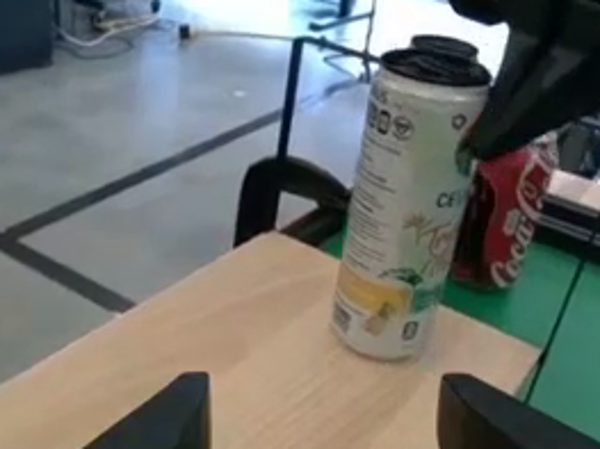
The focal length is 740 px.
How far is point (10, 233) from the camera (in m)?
2.091
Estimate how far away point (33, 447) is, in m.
0.338
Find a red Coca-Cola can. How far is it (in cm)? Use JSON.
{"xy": [512, 178], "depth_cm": 54.1}
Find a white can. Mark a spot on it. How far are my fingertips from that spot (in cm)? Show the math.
Where the fingertips would meet: at (326, 407), depth: about 11.0 cm
White can: at (430, 87), depth: about 35.1 cm
Forward = object depth - fingertip depth = 35.1 - 11.0 = 24.1 cm
Right of the fingertips: about 7.2 cm
Down from the fingertips: about -11.0 cm
Distance = sqrt(forward^2 + right^2 + down^2) = sqrt(24.1^2 + 7.2^2 + (-11.0)^2) = 27.5 cm
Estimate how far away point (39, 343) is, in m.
1.680
